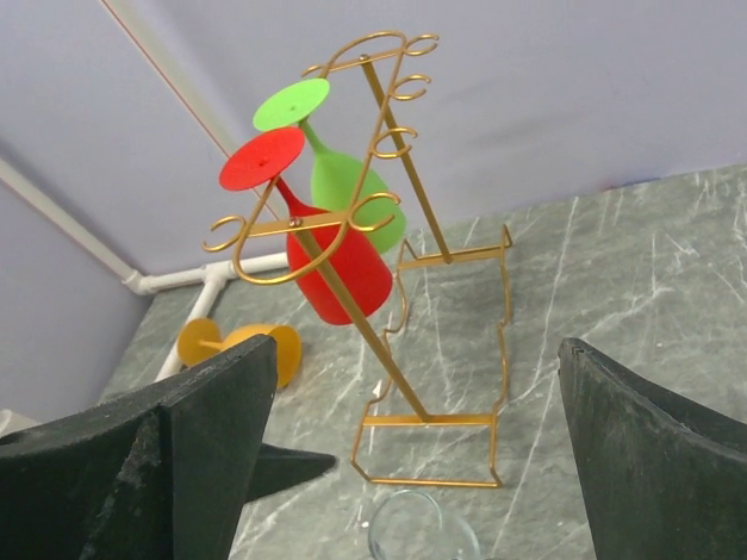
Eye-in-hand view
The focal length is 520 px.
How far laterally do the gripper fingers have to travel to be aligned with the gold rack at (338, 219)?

left by 57 mm

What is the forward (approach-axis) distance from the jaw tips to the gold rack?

166 mm

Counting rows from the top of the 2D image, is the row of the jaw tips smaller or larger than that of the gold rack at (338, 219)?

larger

